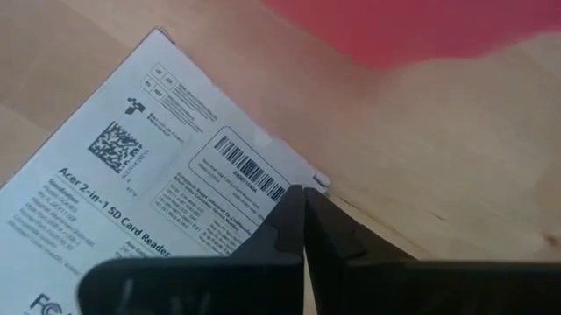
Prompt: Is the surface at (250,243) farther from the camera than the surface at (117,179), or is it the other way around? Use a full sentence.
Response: When the surface at (250,243) and the surface at (117,179) are compared by camera distance, the farther is the surface at (117,179).

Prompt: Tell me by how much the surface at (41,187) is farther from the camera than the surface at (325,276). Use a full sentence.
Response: The distance from the camera to the surface at (41,187) exceeds that to the surface at (325,276) by 2.8 centimetres.

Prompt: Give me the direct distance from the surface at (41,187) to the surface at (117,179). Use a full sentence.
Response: The estimated distance from the surface at (117,179) to the surface at (41,187) is 2.8 centimetres.

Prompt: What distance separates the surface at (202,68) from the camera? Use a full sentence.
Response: The estimated depth of the surface at (202,68) from the camera is 10.4 centimetres.

